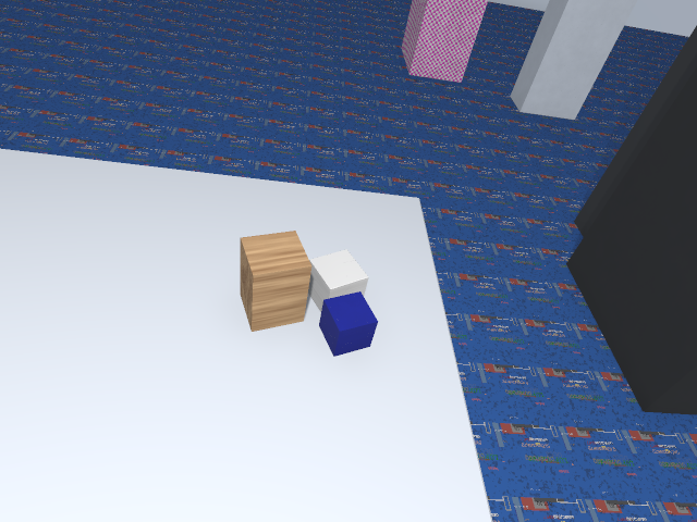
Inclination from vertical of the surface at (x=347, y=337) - 0°
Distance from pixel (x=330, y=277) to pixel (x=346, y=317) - 4.2 cm
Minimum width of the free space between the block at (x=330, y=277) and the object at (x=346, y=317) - 0.6 cm
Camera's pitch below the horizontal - 43°
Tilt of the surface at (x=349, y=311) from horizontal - 0°
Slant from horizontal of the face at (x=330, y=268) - 0°
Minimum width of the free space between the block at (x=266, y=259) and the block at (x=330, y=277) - 1.4 cm
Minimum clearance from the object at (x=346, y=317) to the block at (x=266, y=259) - 1.4 cm
